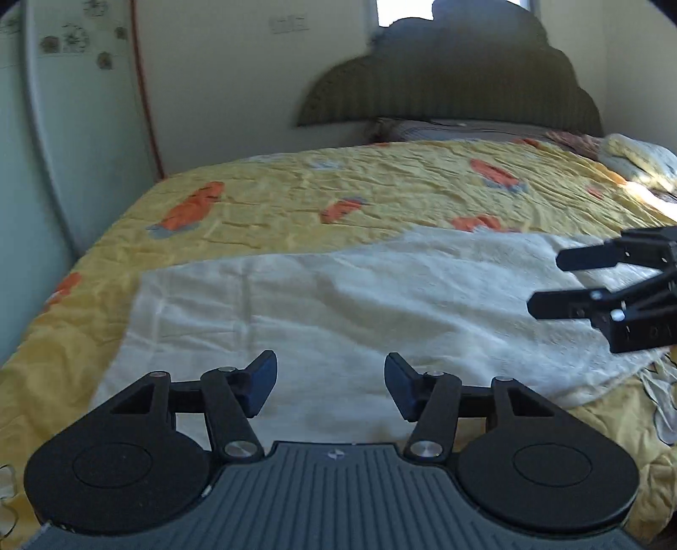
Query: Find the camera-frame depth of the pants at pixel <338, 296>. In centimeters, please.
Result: 25.5
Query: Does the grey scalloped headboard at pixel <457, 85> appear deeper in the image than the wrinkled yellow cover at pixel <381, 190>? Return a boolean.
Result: true
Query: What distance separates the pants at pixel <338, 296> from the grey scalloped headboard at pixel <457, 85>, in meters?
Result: 1.591
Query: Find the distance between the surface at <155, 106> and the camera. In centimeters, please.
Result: 119.3
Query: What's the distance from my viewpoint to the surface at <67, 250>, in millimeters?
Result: 703
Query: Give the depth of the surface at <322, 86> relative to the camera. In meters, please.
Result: 1.259
